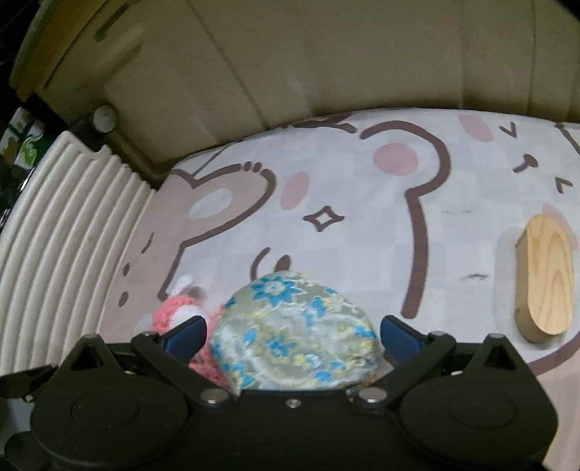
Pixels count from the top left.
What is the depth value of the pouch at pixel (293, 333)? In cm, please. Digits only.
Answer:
14.5
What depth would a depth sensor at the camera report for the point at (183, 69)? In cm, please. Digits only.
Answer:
26.5
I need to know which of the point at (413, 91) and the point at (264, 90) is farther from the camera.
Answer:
point at (264, 90)
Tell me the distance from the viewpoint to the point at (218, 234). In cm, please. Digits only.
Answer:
28.1
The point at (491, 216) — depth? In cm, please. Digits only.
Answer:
17.8
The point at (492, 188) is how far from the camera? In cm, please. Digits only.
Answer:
18.7
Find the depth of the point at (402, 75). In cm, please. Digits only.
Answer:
23.2
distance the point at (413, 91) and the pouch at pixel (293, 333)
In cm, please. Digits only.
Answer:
28.1
